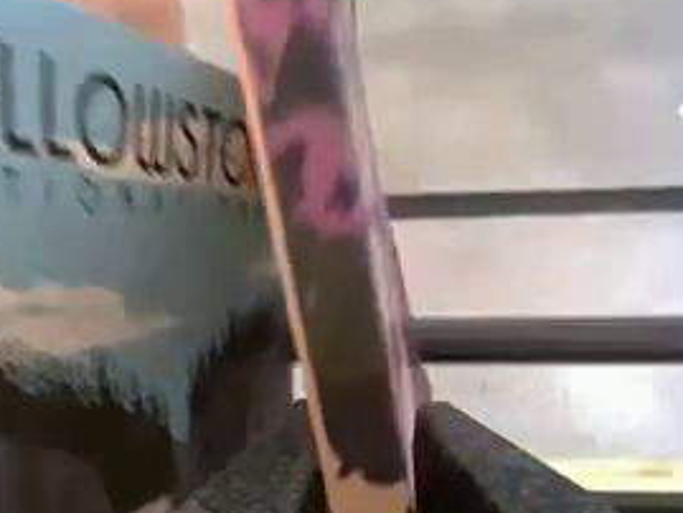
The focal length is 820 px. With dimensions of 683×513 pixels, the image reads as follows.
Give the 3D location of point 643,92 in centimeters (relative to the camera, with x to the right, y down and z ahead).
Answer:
(70.0, -37.9, 198.1)

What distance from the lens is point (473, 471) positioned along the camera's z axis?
0.083 m

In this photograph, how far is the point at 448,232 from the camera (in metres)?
1.718

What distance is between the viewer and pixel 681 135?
6.096ft

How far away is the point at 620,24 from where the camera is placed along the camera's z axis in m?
2.186

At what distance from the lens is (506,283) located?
1.596m

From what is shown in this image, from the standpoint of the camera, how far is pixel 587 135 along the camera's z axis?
1890mm

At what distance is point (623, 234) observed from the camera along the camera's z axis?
5.461 feet

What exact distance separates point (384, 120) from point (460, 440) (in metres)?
1.946

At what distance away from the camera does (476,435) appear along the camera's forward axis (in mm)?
94

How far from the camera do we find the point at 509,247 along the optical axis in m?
1.668

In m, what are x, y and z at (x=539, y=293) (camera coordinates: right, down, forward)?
(0.369, 0.072, 1.571)

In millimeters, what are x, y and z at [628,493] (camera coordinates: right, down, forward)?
(115, 96, 331)
